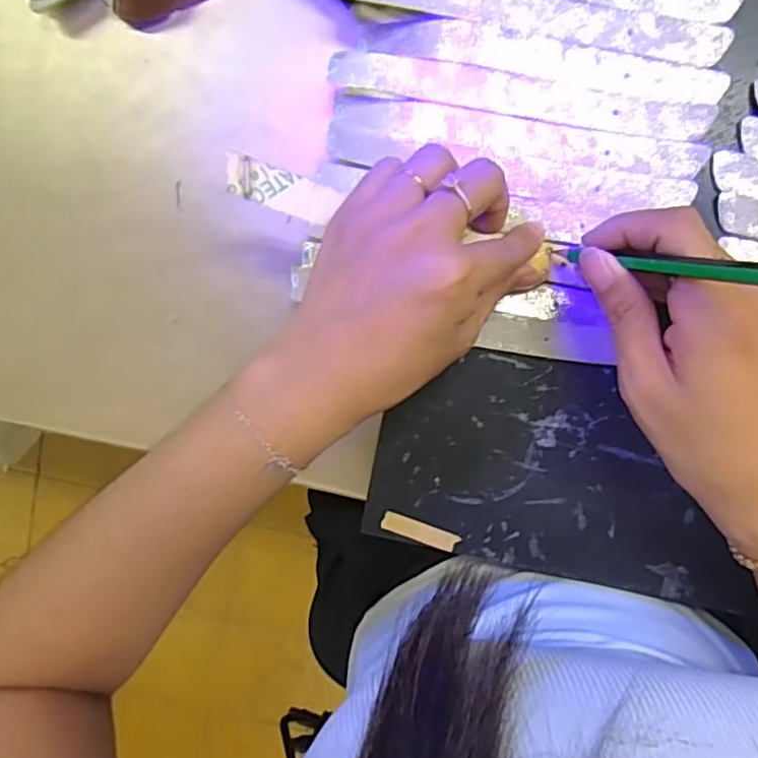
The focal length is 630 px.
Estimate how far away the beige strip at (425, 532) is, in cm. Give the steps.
Edge pixels: (381, 519), (458, 544)
Actual size ≈ 4.3 cm
Size in the image = √((458 - 381)² + (544 - 519)²) = 81 px
Depth = focal length × actual size / size in the image = 630 × 4.3 / 81 = 33.4 cm
